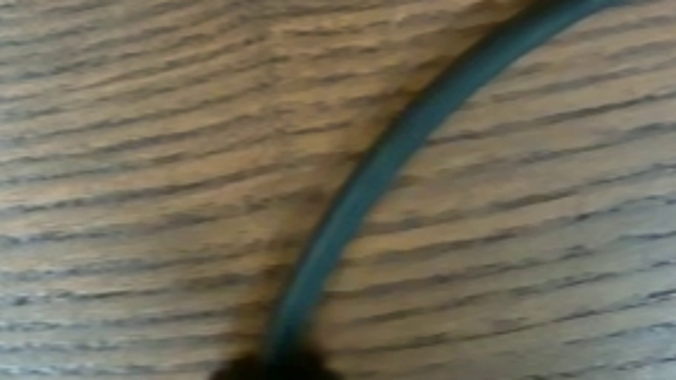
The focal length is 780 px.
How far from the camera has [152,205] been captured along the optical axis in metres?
0.090

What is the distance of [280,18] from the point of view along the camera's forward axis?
0.274 ft

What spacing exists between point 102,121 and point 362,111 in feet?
0.096

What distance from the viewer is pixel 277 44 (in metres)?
0.084

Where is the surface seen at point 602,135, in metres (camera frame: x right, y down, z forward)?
(0.029, -0.006, 0.090)

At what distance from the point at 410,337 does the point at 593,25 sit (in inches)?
1.66

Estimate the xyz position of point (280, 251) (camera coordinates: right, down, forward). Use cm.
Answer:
(-0.7, 0.7, 9.3)

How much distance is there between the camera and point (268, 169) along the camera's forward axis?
0.089 metres

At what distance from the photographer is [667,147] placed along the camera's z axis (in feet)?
0.296

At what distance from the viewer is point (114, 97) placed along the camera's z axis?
0.282 ft

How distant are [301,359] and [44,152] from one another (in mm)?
40

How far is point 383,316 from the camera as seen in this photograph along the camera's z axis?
9.6cm

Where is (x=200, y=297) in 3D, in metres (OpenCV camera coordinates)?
(-0.017, 0.013, 0.095)

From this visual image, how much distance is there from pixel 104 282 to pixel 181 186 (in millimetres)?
16

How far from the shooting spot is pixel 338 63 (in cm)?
8.5

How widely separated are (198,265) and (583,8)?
5.2 cm

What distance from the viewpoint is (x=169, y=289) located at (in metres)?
0.094

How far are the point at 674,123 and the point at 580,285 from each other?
22mm
